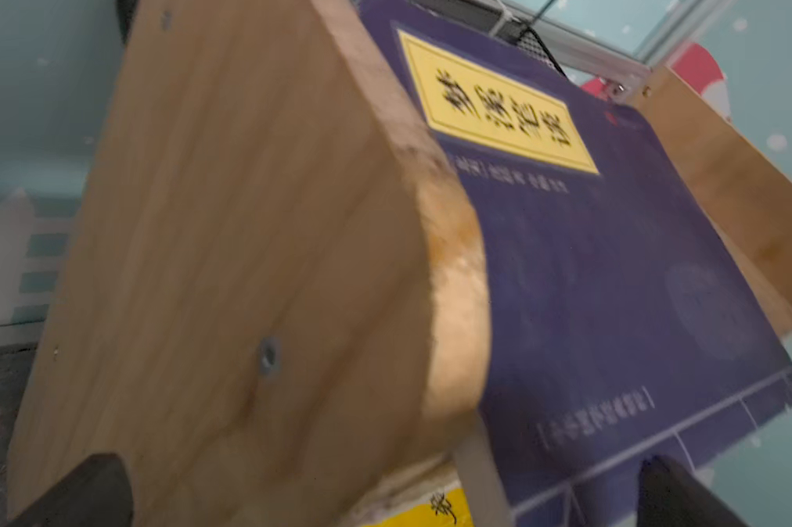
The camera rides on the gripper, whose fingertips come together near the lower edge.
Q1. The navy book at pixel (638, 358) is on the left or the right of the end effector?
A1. Right

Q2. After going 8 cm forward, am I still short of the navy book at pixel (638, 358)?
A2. No

